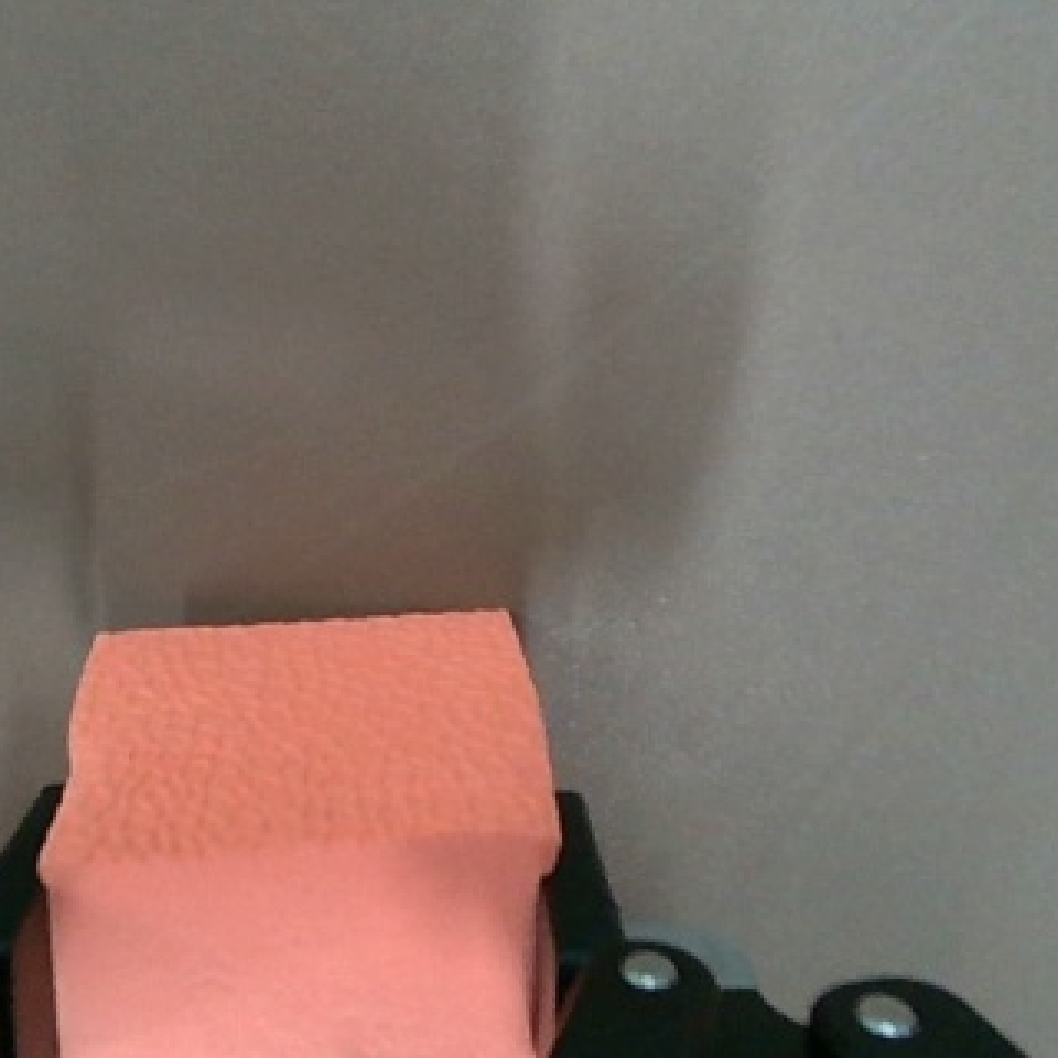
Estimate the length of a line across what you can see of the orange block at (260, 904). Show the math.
True span ≈ 5.1 cm
Endpoints: (51, 904), (537, 904)
Span in the image = 537 − 51 = 486 px
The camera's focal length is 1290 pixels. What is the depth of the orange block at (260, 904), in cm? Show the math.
Distance from the camera = focal length × true span ÷ span in the image = 1290 × 5.1 ÷ 486 = 13.5 cm
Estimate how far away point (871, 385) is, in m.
0.176
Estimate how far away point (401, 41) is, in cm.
17.1
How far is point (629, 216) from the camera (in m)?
0.174
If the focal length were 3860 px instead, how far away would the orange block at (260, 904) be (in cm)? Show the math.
Distance from the camera = focal length × true span ÷ span in the image = 3860 × 5.1 ÷ 486 = 40.5 cm
